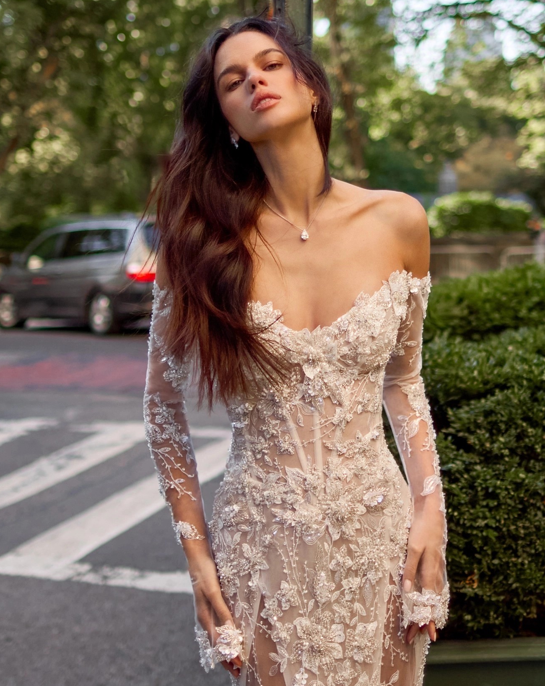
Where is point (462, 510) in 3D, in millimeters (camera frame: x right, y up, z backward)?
(524, -462, -2801)

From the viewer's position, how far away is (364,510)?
2120 millimetres

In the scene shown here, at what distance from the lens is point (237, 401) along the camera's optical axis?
7.13ft

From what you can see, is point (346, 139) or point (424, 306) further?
point (346, 139)

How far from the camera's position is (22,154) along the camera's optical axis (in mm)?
35613

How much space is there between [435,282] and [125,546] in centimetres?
264

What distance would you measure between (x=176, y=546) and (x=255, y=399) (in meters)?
4.60

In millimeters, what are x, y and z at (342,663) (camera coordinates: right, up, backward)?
(145, -657, -2101)

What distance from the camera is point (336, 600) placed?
2.11 metres

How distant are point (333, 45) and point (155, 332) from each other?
23512 mm

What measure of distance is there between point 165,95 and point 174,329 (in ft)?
99.7

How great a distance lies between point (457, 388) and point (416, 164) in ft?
183

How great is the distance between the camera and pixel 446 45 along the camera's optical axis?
87.8ft

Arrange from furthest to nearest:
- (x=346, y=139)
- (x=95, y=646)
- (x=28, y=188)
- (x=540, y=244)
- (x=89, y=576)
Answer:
(x=28, y=188), (x=346, y=139), (x=540, y=244), (x=89, y=576), (x=95, y=646)

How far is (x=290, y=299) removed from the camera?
218 cm

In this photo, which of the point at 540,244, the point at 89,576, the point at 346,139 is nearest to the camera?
the point at 89,576

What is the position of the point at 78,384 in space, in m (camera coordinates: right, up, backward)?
(-2.40, -0.50, -12.67)

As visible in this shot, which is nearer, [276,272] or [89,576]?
[276,272]

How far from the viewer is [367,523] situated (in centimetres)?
213

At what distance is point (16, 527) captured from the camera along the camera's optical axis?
7153 mm

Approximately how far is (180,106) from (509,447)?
1.35 metres

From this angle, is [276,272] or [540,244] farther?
[540,244]

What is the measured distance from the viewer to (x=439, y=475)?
2.33 m
